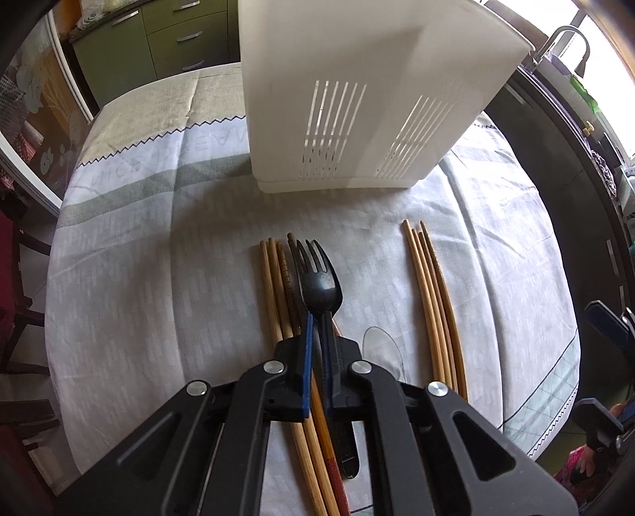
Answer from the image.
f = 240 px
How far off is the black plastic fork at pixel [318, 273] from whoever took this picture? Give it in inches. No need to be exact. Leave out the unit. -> 6
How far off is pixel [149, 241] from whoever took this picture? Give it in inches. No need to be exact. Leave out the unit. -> 6
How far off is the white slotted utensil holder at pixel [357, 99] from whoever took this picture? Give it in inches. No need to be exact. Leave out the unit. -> 4
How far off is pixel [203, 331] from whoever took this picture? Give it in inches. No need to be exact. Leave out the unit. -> 5
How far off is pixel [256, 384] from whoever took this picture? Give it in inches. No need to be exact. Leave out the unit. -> 3
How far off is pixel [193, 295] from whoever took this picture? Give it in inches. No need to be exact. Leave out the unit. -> 6
